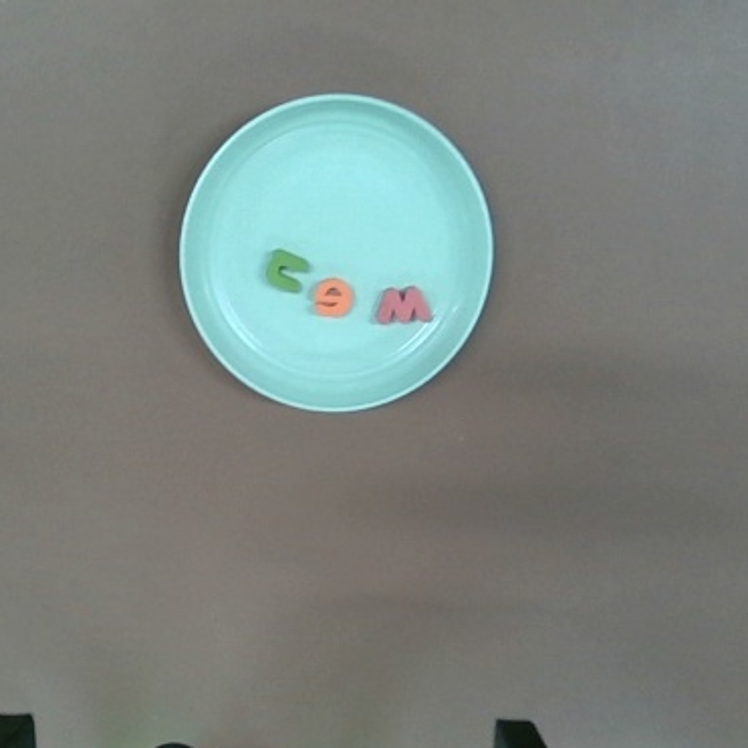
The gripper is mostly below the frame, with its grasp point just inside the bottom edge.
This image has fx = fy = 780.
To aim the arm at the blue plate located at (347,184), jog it 30 millimeters right and 192 millimeters up.
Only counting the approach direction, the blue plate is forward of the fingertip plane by 356 millimeters.
